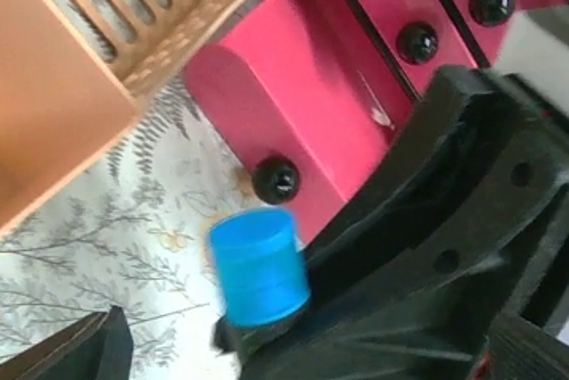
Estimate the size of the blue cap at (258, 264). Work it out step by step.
Real size ≈ 3.4 cm
Opposite edges: (247, 213), (272, 323)
Apparent size = √((272 − 247)² + (323 − 213)²) = 113 px
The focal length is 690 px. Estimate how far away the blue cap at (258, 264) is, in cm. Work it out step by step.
Distance from the camera = focal length × real size / apparent size = 690 × 3.4 / 113 = 20.8 cm
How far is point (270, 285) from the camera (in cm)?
20.0
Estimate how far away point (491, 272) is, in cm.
20.9
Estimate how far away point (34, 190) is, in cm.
27.3
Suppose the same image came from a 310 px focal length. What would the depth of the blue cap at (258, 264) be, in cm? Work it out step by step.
Distance from the camera = focal length × real size / apparent size = 310 × 3.4 / 113 = 9.3 cm
